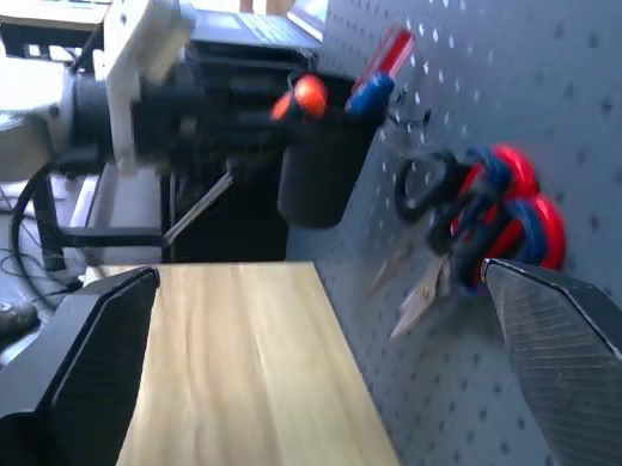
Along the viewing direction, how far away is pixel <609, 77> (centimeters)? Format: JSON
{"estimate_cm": 21.7}
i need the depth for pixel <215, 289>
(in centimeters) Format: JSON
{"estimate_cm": 54.3}
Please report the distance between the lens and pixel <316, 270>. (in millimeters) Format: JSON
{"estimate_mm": 637}
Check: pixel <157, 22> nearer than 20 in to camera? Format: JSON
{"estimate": true}
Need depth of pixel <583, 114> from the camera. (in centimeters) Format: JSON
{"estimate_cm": 22.9}
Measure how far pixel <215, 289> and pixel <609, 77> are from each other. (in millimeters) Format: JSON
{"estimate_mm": 429}
